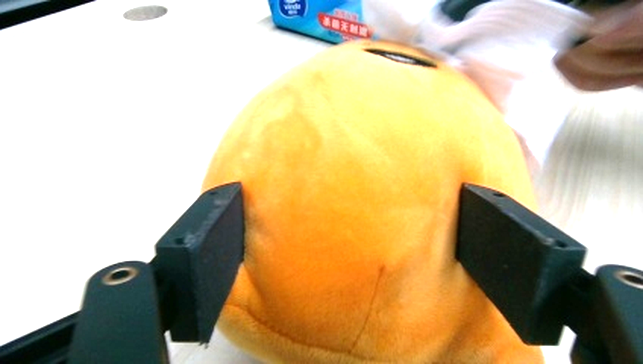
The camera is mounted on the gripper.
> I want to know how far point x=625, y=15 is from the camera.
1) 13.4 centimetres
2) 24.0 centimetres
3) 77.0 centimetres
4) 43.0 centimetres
1) 13.4 centimetres
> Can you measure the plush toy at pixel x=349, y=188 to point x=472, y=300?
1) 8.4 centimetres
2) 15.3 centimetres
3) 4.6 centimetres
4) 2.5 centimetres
3) 4.6 centimetres
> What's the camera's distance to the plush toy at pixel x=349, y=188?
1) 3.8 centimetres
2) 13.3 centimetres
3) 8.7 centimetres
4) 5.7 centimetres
3) 8.7 centimetres
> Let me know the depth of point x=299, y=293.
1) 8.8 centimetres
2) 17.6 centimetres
1) 8.8 centimetres
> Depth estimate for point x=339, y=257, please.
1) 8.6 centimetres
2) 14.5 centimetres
1) 8.6 centimetres
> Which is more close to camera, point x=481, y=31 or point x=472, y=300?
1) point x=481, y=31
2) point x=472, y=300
2) point x=472, y=300
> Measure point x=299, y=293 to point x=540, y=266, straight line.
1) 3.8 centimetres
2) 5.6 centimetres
2) 5.6 centimetres
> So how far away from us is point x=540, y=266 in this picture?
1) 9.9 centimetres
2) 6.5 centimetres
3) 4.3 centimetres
2) 6.5 centimetres
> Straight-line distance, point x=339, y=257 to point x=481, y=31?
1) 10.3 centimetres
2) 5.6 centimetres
1) 10.3 centimetres
